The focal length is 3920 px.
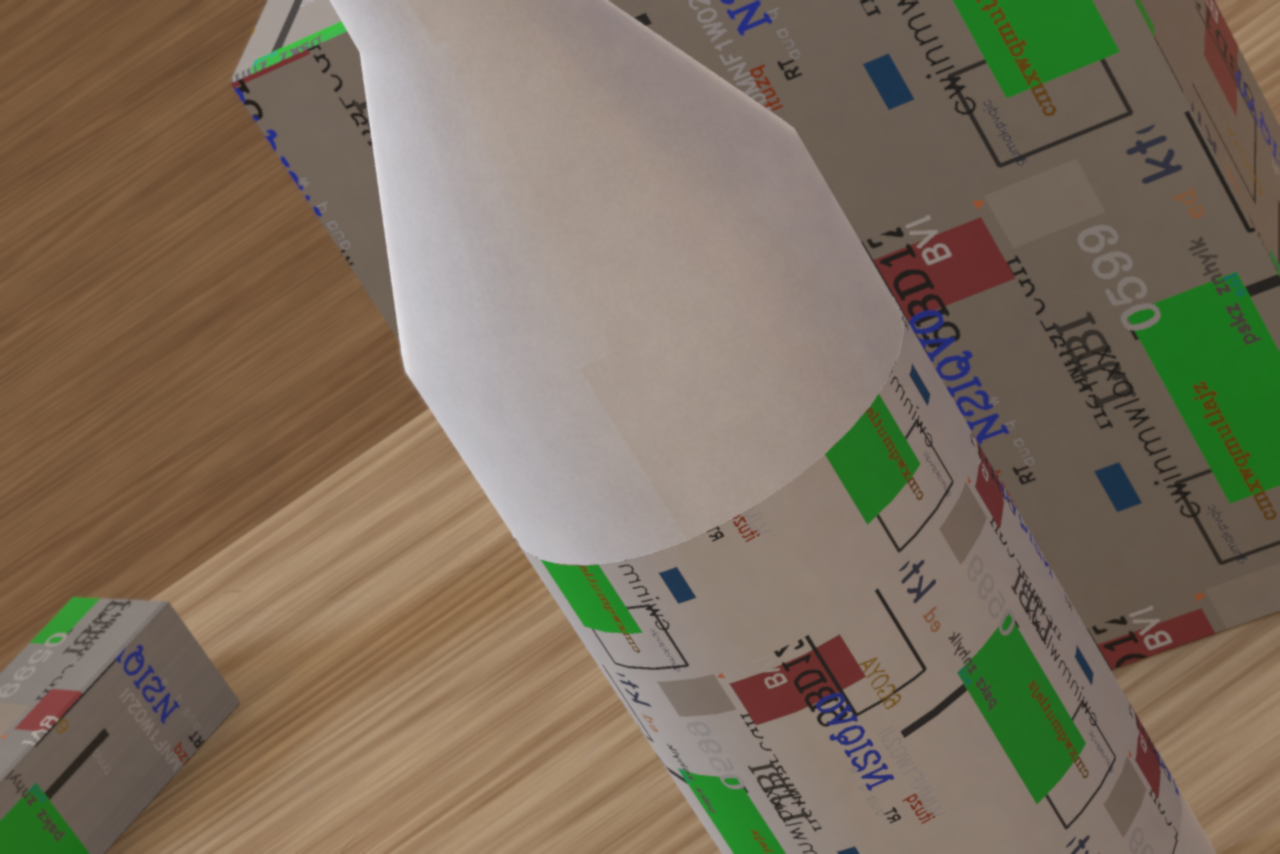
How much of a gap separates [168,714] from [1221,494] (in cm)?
31.7

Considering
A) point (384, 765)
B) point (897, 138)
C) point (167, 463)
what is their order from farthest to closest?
point (167, 463), point (384, 765), point (897, 138)

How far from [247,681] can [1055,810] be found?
391 mm

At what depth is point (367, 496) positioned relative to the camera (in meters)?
1.072

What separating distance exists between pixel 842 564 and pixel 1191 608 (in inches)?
7.45

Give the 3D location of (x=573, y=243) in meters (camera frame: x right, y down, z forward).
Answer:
(-0.010, -0.029, 0.615)

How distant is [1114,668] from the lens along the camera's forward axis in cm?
82.1

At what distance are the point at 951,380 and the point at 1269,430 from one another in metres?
0.064

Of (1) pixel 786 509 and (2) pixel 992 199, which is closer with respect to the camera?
(1) pixel 786 509

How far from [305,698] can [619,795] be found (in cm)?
14.0

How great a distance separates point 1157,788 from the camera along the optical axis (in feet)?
2.269

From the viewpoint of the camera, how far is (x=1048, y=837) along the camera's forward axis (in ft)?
2.195

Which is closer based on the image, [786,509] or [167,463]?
[786,509]

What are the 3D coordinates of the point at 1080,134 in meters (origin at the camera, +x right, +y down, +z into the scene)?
(0.084, -0.056, 0.752)

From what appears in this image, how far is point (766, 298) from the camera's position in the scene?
24.52 inches

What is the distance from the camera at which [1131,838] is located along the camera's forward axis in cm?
68.1

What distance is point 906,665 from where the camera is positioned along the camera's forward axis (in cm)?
64.9

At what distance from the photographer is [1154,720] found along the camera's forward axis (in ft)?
2.622

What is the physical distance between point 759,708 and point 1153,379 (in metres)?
0.164

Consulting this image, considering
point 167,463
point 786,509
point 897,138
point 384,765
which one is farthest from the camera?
point 167,463

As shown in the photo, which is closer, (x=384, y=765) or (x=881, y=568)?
(x=881, y=568)

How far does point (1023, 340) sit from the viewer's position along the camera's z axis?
0.779m

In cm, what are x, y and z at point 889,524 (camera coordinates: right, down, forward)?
(4.1, 1.6, 64.2)
